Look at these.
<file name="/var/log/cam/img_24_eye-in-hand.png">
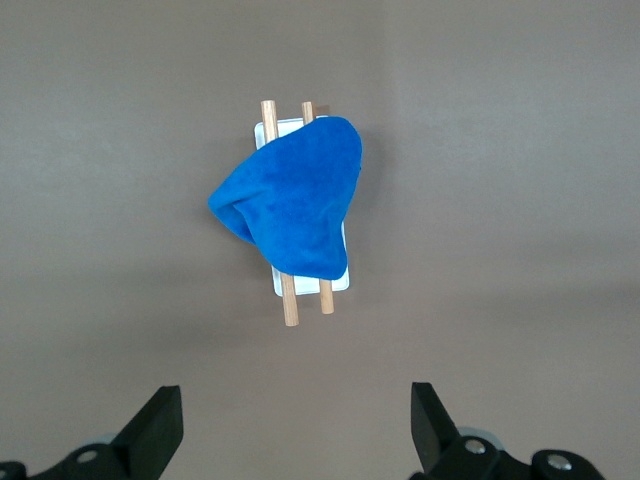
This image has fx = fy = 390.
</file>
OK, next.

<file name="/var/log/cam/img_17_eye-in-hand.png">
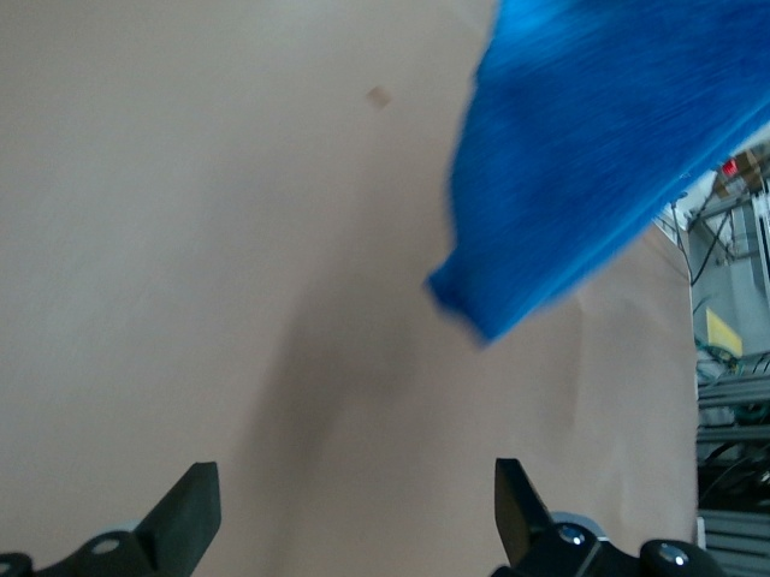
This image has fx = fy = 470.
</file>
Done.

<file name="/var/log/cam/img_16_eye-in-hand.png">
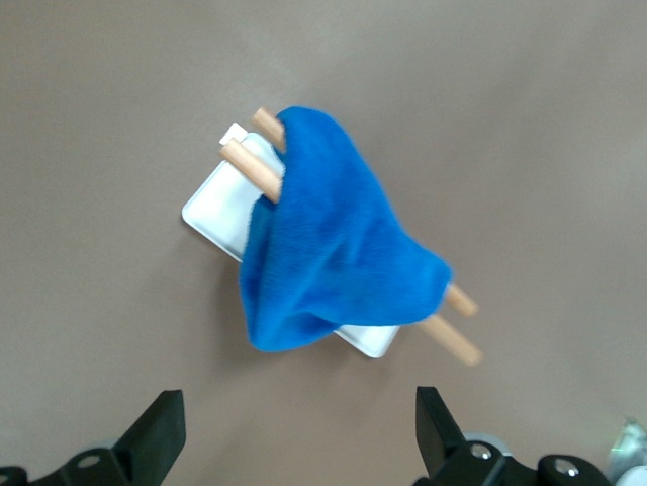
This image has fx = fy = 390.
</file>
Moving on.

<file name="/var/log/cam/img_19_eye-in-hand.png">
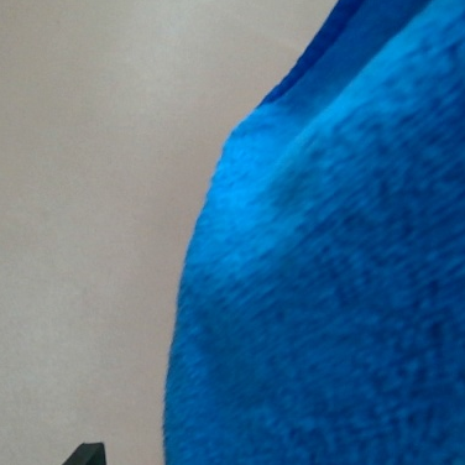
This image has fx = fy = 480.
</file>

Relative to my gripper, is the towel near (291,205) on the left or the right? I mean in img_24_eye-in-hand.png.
Left!
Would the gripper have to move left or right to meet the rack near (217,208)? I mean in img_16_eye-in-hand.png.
Hmm, left.
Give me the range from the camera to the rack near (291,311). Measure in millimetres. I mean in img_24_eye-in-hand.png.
Roughly 426 mm from the viewpoint.
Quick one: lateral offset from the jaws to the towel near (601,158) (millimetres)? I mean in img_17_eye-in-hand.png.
Roughly 109 mm right.
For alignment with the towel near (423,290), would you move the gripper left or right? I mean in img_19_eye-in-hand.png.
Right, as far as I can tell.
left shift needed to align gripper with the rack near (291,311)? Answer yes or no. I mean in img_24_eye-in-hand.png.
Yes
